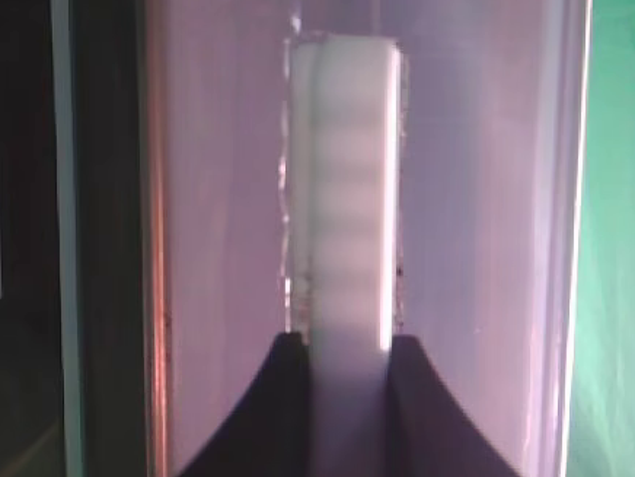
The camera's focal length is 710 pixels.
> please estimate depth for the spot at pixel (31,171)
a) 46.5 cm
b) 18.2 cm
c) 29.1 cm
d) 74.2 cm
c
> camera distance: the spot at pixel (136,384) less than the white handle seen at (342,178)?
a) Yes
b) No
b
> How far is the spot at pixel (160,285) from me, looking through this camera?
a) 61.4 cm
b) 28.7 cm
b
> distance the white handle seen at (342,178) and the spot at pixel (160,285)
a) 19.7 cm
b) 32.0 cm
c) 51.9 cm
a
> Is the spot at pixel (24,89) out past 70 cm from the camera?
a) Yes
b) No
b
